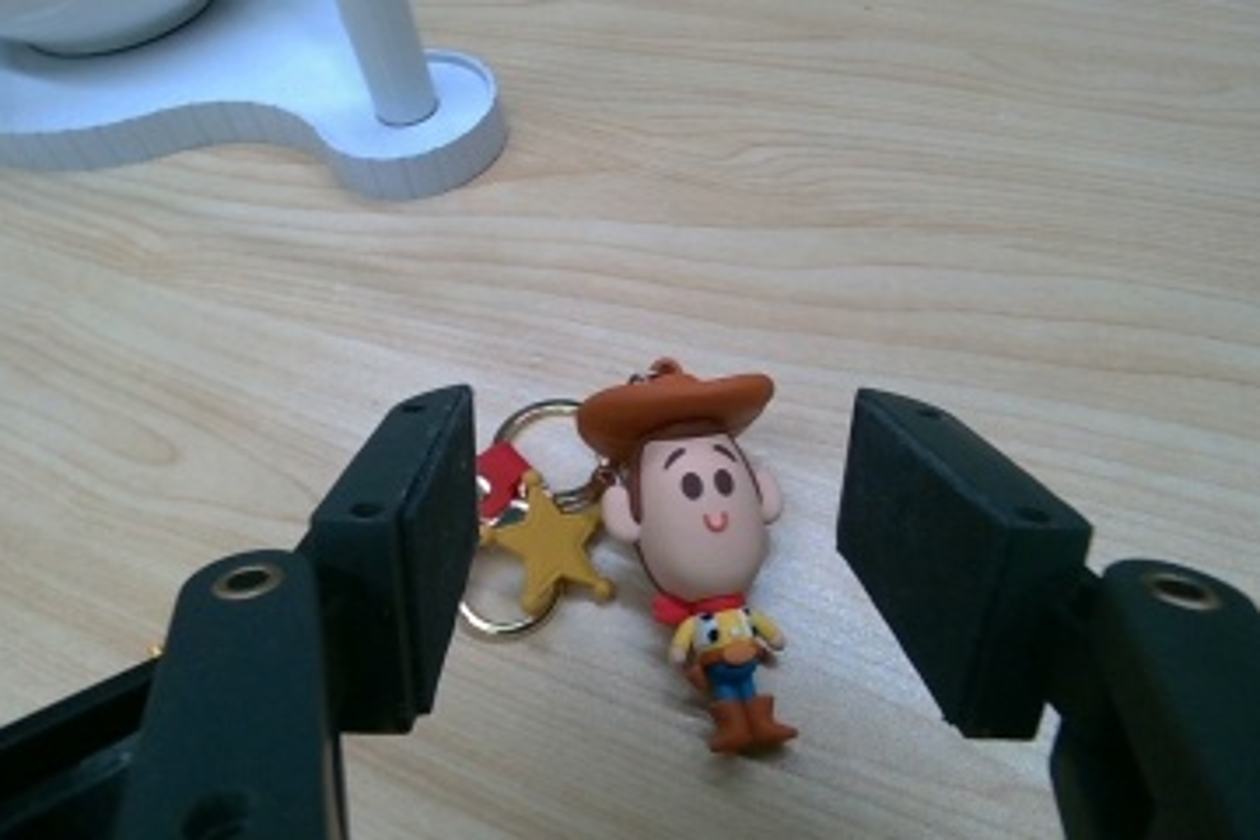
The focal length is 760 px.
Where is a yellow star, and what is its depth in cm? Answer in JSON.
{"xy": [551, 537], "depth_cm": 15.7}
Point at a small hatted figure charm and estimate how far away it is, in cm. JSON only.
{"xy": [694, 502], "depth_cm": 14.2}
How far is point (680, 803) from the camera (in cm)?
13.3
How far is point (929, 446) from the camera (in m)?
0.086
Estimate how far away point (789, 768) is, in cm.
13.5
